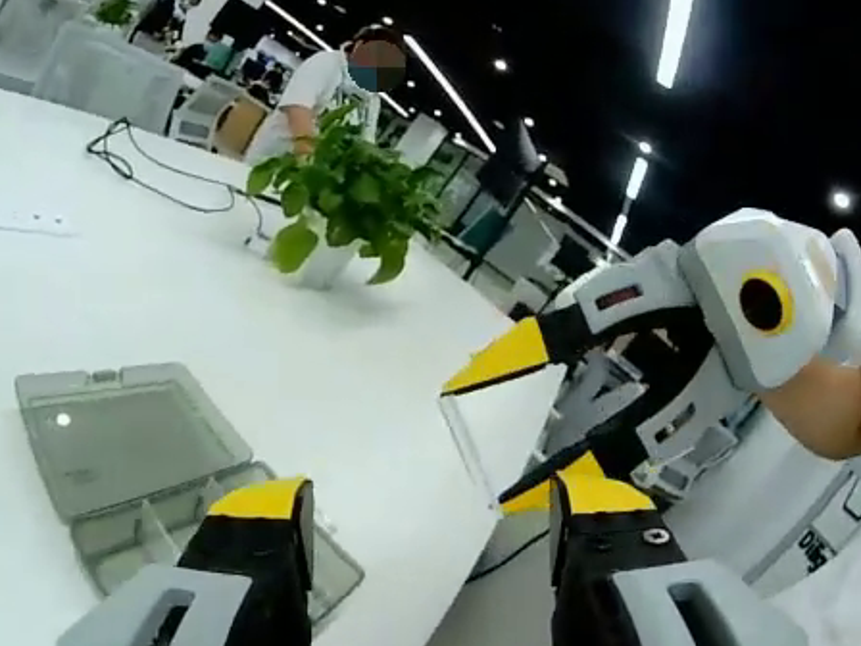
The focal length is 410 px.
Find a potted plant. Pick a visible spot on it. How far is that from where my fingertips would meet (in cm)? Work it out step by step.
Where the fingertips would meet: pixel (439, 490), depth ≈ 11.6 cm
Potted plant: pixel (352, 198), depth ≈ 62.8 cm
Forward = object depth - fingertip depth = 62.8 - 11.6 = 51.2 cm
Right of the fingertips ≈ -12.4 cm
Down from the fingertips ≈ -22.3 cm
Distance = √(forward² + right² + down²) = √(51.2² + (-12.4)² + (-22.3)²) = 57.2 cm
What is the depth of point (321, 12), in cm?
454.7
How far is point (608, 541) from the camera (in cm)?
6.8
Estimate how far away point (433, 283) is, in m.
1.404
